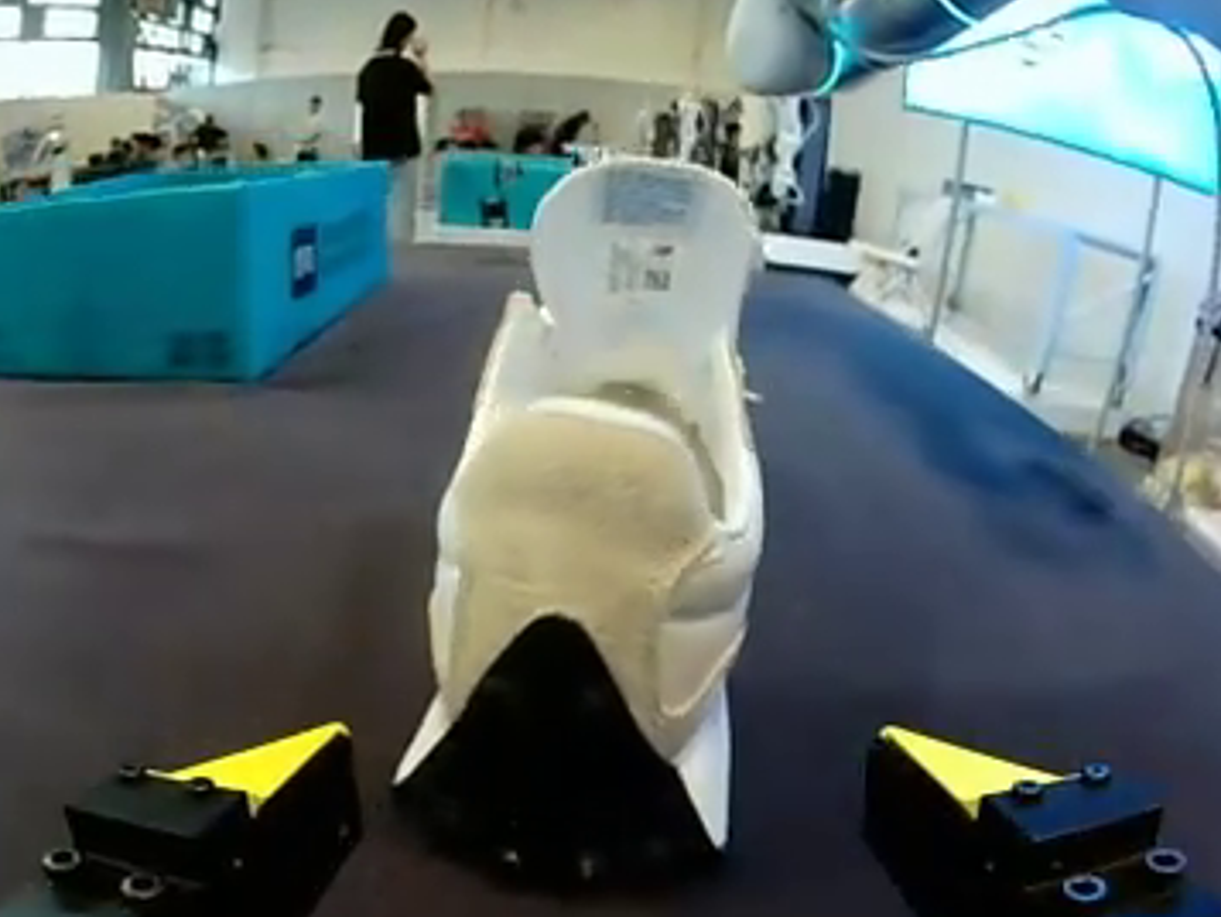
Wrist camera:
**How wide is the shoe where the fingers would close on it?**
0.070 metres

